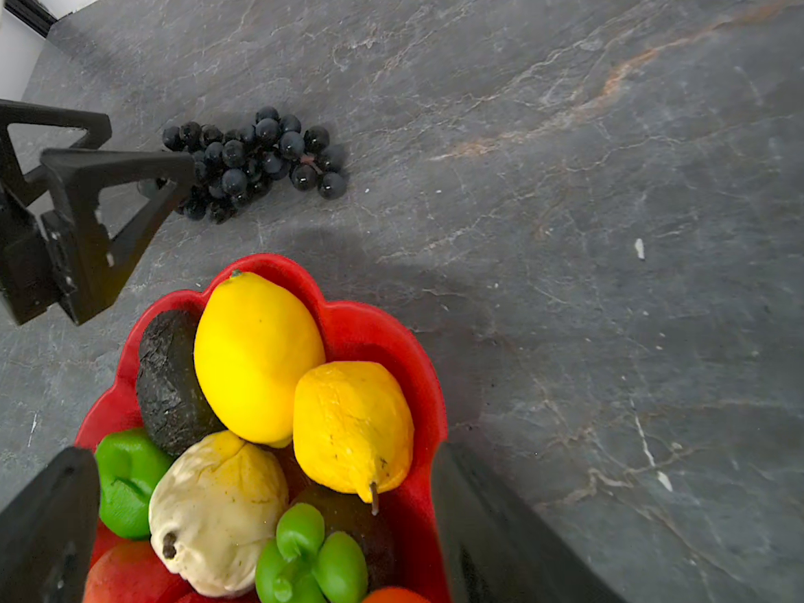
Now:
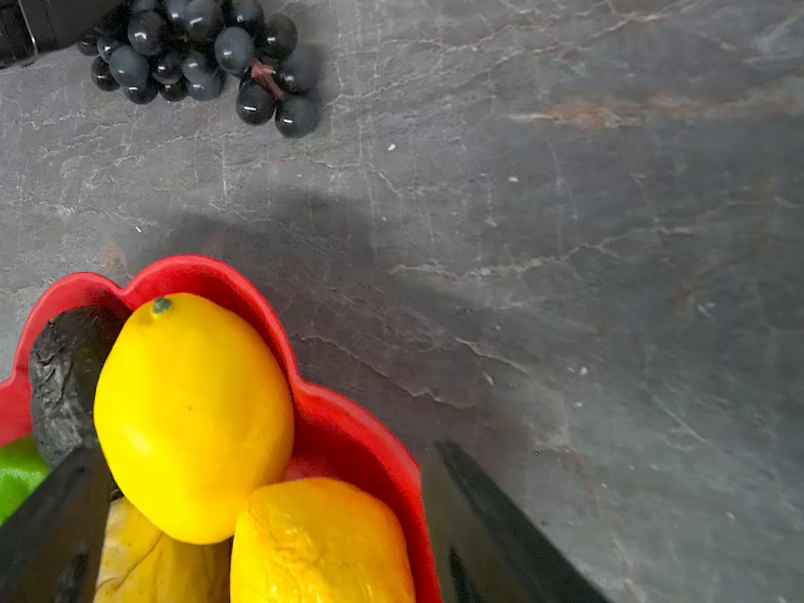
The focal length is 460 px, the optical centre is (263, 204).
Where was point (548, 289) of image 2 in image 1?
[468, 246]
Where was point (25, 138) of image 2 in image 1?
hidden
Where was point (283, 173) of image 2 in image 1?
[300, 222]
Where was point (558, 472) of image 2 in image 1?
[495, 350]
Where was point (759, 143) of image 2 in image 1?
[553, 145]
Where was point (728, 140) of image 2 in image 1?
[539, 146]
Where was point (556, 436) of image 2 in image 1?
[489, 329]
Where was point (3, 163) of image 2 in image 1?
hidden
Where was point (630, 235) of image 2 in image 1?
[504, 204]
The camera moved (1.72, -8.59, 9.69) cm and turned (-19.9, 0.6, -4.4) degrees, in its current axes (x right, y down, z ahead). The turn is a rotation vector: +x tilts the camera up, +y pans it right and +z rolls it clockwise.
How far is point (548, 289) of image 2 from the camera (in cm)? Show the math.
Same point in image 1: (468, 246)
Lens distortion: small
Corrected for the turn = (468, 246) rotated by (19.9, -0.6, 4.4) degrees = (469, 100)
Disparity in y = 100 - 289 = -189 px
Pixels from centre = 100 - 204 = -104 px
Depth = (focal length * move down - pixels from centre * move ahead) / disparity = (460 * (-8.59) - (-104) * 9.69) / (-189) = (-3951.4 - (-1007.76)) / (-189) = -2943.64 / (-189) = 15.6 cm
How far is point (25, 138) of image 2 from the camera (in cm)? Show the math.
Same point in image 1: hidden, so can't triangulate
Depth by eye ~ 34.8 cm
